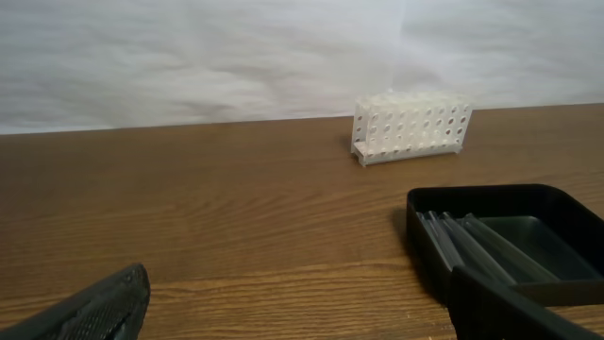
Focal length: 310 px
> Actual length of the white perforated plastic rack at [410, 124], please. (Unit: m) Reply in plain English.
Along its longest axis, the white perforated plastic rack at [410, 124] measures 0.181 m.
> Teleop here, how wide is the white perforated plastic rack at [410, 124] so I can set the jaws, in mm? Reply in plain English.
To grasp the white perforated plastic rack at [410, 124], the gripper must open about 100 mm.
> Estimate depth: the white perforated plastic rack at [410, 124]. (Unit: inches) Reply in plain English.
The white perforated plastic rack at [410, 124] is at a depth of 18.2 in.
